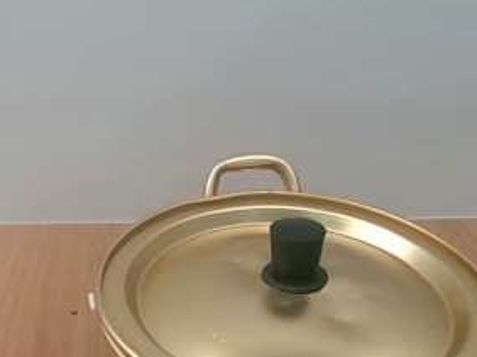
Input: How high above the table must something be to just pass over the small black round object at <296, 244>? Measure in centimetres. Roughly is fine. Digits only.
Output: 10
